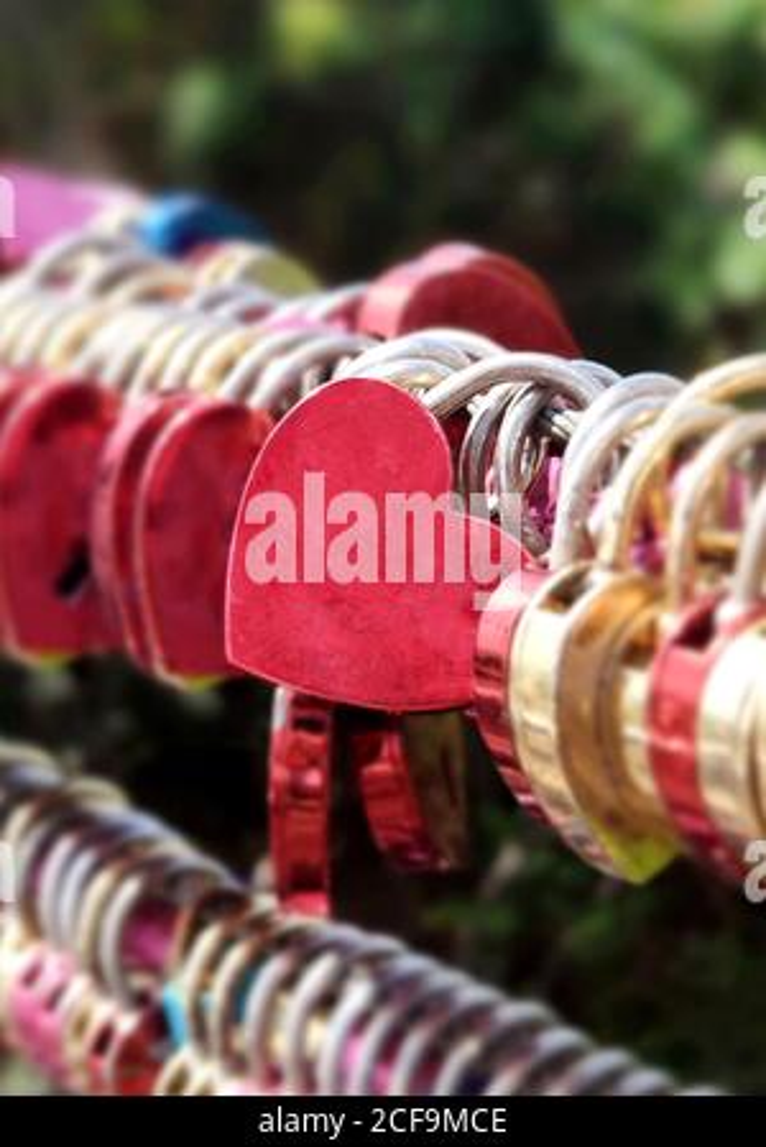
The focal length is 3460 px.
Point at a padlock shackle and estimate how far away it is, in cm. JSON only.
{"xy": [601, 455], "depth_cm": 49.0}
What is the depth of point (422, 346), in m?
0.536
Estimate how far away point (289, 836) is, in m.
0.584
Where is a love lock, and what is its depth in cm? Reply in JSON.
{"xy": [591, 673], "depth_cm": 47.1}
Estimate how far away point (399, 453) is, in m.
0.500
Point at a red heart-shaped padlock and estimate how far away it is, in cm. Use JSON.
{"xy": [389, 570], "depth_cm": 50.1}
